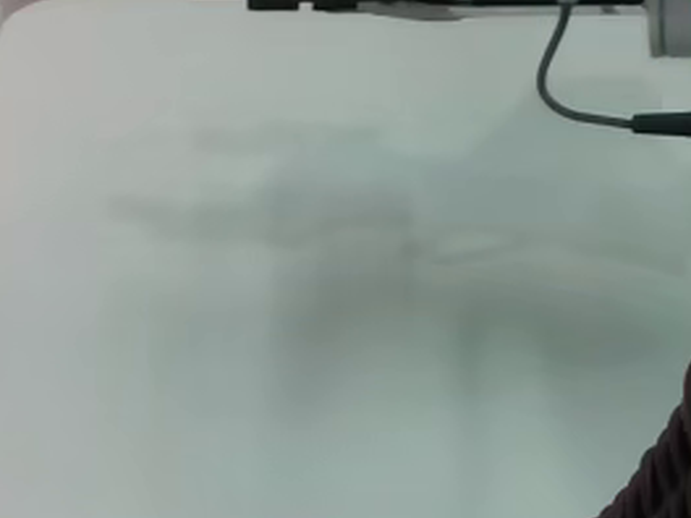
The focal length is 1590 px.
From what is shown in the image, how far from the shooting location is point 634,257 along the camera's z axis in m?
0.668

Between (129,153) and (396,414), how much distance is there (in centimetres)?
22.4

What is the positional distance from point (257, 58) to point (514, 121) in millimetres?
144

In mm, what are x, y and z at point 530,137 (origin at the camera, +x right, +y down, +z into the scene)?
(86, -57, 745)

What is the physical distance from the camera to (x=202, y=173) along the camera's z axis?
0.739m

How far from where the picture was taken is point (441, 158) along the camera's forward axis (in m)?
0.736

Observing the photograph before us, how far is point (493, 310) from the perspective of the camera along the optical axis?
0.645m

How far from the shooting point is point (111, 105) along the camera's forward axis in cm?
79.1

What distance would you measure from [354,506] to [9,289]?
0.198 m

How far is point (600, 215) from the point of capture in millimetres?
693

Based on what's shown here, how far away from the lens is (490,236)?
2.251 feet

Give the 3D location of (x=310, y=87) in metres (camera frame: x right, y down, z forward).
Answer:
(-0.017, -0.084, 0.793)

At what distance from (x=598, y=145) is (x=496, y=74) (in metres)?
0.081

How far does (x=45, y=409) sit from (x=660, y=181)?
0.288m

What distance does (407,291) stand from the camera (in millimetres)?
660

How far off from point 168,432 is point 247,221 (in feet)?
0.459

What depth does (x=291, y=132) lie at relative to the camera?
761 millimetres

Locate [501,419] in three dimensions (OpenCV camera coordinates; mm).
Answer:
(58, 60, 593)
